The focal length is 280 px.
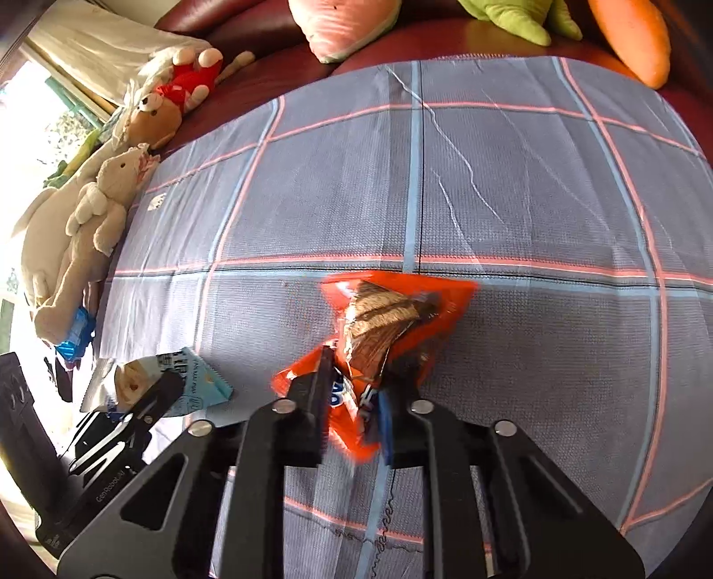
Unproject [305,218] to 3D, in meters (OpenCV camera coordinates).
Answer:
(-0.035, -0.051, 0.198)

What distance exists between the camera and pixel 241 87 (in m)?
0.510

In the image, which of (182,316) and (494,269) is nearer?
(494,269)

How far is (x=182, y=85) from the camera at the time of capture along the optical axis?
0.479 m

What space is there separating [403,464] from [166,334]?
0.841ft

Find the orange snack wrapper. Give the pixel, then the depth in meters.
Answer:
(383,330), 0.105 meters

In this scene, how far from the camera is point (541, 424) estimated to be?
0.102 meters

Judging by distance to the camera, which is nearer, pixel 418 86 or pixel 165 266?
pixel 418 86

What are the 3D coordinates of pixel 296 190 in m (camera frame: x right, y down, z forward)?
(-0.046, -0.079, 0.213)

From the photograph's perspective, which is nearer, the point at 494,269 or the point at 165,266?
the point at 494,269

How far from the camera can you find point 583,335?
0.349 feet

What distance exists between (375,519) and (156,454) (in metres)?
0.232

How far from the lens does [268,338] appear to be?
17.5 centimetres

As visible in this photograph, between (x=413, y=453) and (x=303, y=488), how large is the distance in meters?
0.115

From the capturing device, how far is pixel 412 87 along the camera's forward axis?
209mm

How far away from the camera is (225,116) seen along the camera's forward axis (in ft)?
1.471

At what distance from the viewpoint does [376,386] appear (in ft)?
0.325

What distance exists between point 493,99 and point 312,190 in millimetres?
180
